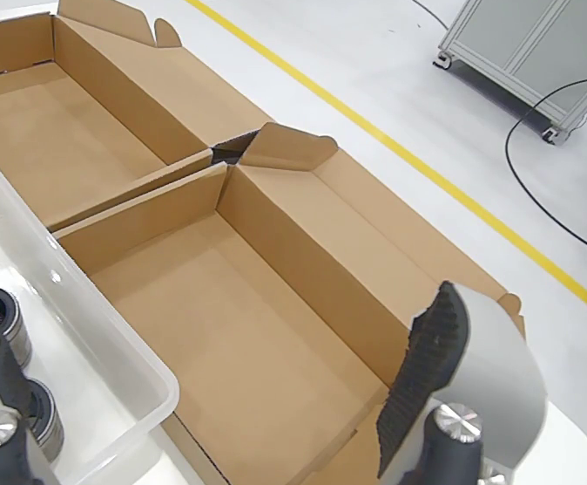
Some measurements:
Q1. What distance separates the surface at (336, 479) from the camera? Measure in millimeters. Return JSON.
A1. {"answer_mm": 326}

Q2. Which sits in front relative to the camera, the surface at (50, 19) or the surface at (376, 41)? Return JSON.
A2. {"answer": "surface at (50, 19)"}

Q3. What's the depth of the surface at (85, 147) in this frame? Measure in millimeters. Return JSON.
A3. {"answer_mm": 496}

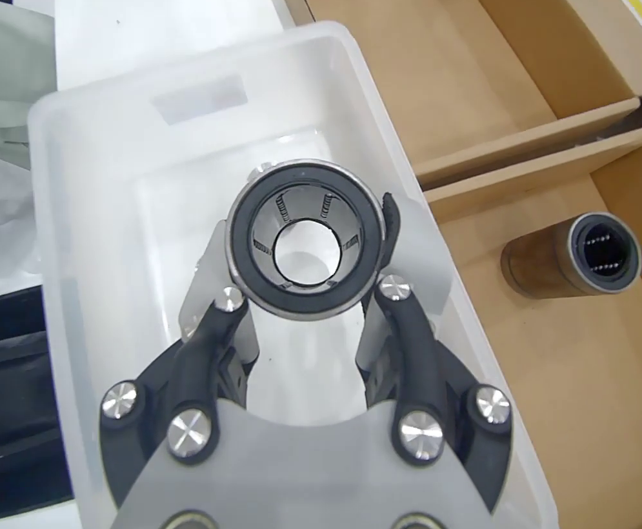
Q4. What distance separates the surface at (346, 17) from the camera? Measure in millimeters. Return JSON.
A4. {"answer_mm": 280}

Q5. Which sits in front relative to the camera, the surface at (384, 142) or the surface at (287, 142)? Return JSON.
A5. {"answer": "surface at (384, 142)"}

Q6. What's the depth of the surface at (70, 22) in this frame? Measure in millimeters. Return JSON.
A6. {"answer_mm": 275}

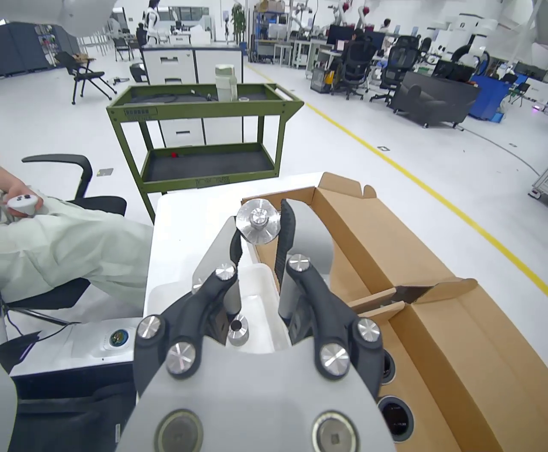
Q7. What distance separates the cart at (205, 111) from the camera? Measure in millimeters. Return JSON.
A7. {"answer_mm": 756}

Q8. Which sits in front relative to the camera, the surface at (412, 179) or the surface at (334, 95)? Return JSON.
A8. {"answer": "surface at (412, 179)"}

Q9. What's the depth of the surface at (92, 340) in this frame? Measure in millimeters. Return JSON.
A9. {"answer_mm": 540}

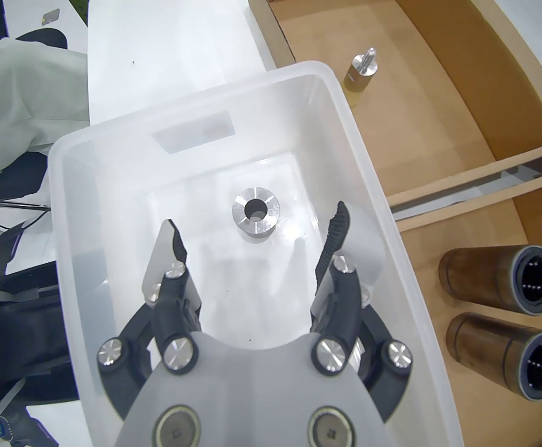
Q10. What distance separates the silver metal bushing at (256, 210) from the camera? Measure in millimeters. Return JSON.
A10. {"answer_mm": 173}

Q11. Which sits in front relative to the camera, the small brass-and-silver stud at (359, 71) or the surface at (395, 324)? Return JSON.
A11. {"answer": "surface at (395, 324)"}

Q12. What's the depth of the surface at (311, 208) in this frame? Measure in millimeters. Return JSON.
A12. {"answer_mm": 210}

